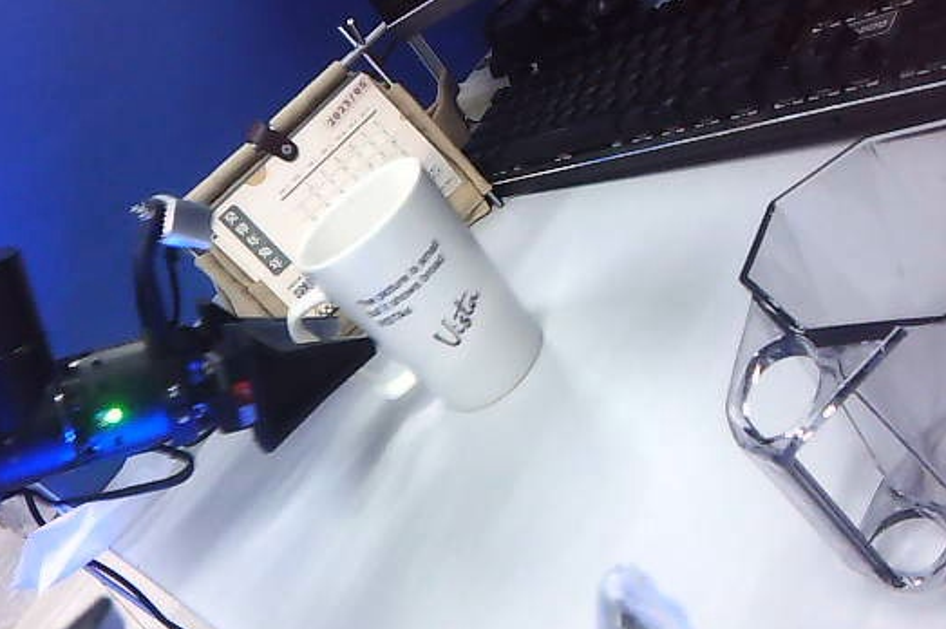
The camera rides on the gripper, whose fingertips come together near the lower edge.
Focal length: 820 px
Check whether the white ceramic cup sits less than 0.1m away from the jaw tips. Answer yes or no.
no
